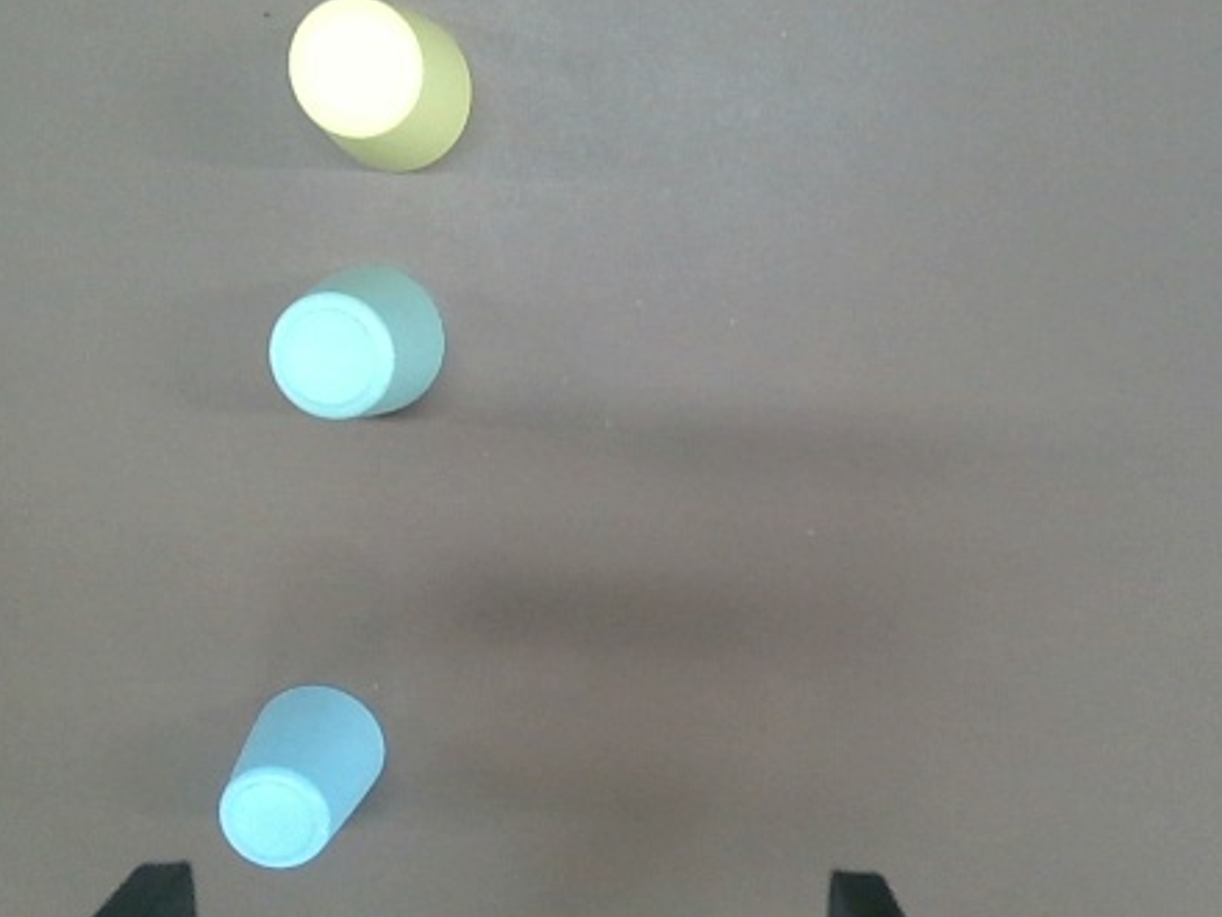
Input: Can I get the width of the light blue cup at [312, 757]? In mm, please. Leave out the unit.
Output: 65
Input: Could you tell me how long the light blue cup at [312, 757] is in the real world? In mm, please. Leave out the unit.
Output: 101
